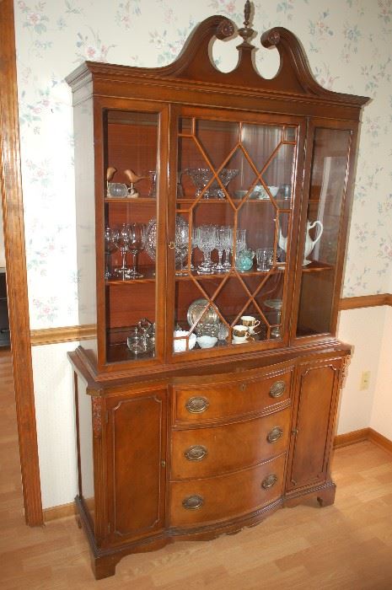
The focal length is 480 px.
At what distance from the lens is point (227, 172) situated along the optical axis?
5.93 feet

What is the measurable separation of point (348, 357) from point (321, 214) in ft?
2.25

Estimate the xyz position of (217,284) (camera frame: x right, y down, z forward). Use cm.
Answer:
(9, -4, 190)

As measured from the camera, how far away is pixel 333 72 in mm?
2312

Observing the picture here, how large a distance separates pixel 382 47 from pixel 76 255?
1832 millimetres

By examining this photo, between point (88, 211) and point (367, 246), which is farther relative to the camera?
point (367, 246)

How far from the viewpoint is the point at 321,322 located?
7.23 ft

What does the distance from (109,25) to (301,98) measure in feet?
2.57

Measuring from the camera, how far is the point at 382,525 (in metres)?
2.28

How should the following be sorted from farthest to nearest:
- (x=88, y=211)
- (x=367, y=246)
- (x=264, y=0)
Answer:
1. (x=367, y=246)
2. (x=264, y=0)
3. (x=88, y=211)

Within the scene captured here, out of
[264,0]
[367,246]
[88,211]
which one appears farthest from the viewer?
[367,246]

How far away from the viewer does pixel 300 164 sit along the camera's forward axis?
6.22 feet

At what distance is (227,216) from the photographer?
1872 mm

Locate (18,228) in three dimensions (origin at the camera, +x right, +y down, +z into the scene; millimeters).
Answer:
(-690, -257, 1856)

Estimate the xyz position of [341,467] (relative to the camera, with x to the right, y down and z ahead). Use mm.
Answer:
(830, 981, 2725)

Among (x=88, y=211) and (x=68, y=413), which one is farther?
(x=68, y=413)

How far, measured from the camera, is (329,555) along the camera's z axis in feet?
6.86

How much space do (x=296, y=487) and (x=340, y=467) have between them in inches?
22.3

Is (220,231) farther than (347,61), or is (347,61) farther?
(347,61)

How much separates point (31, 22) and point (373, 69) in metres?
1.64

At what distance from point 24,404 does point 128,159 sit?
1.12 m

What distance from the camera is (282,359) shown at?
2014 millimetres

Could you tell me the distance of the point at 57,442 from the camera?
219cm
